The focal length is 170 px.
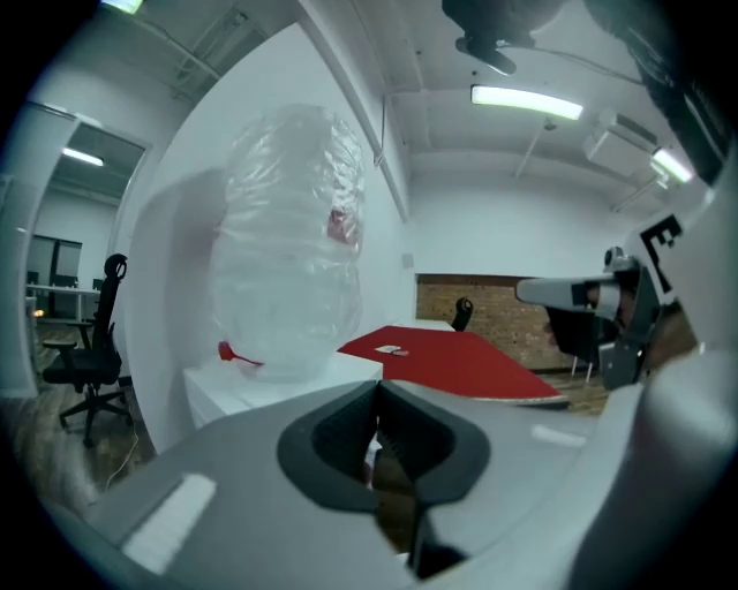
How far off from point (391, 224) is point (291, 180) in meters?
1.496

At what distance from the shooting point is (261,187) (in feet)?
0.564

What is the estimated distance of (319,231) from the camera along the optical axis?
20.6 cm

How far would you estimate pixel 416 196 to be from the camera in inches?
85.18

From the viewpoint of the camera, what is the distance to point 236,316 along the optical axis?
17.6cm

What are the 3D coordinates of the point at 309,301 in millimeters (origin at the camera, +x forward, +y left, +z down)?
(201, 74, 7)

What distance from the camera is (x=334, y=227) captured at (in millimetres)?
222

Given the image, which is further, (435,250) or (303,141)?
(435,250)

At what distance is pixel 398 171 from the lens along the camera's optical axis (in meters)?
1.494

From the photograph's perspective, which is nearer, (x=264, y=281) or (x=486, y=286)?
(x=264, y=281)

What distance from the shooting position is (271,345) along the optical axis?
18.7 cm

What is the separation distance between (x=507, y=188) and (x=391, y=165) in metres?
1.804

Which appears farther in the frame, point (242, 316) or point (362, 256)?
point (362, 256)

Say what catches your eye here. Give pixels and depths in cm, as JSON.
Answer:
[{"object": "bottle", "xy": [295, 264], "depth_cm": 18.8}]

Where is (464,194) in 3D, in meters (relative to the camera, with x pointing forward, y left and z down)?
(1.974, -1.242, -1.364)

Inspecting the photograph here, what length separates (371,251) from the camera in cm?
111.4

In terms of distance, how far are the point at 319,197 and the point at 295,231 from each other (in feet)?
0.193

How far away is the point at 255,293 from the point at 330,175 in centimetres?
18.5
